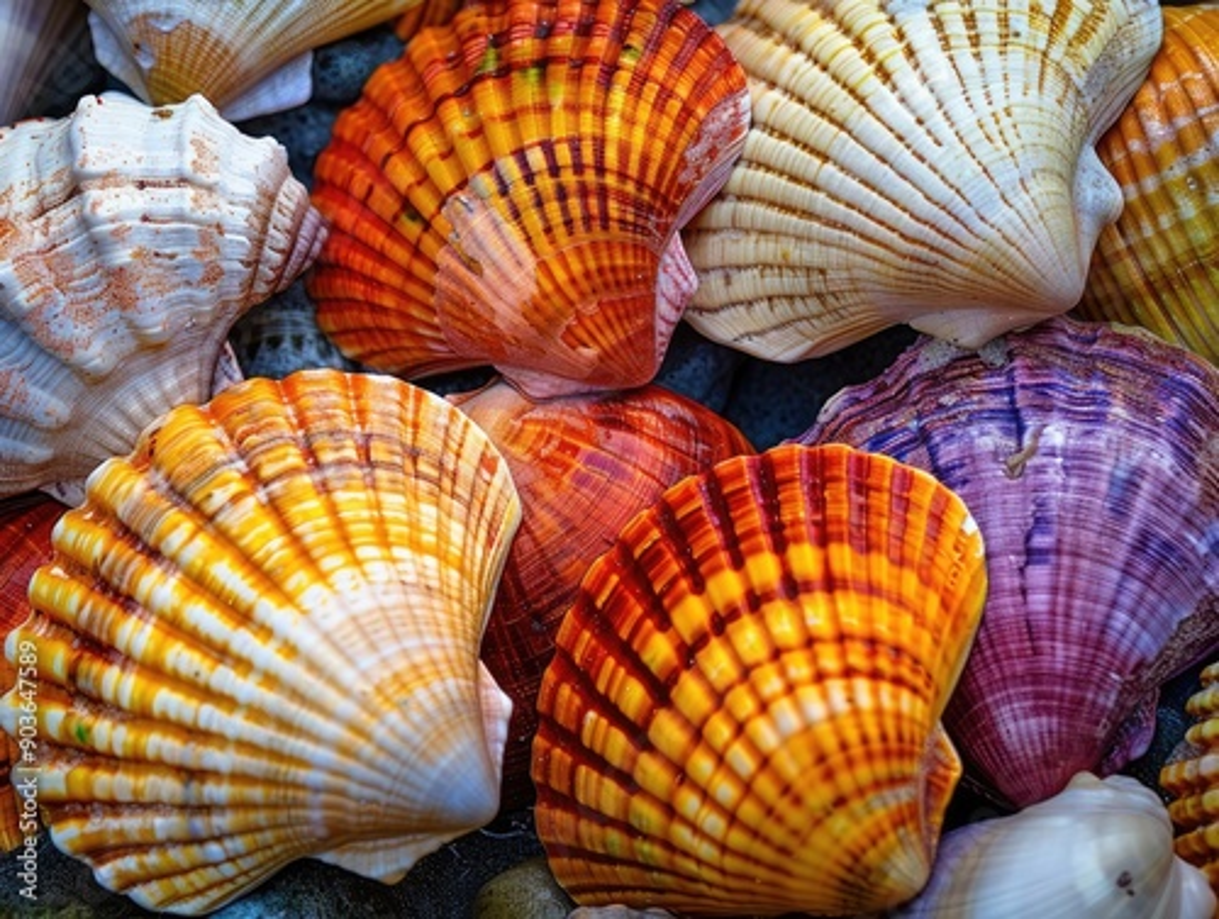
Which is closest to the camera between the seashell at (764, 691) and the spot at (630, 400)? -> The seashell at (764, 691).
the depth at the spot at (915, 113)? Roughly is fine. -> 239 mm.
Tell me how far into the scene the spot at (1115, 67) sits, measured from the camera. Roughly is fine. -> 245 mm.
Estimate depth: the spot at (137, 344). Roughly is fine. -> 236 mm.
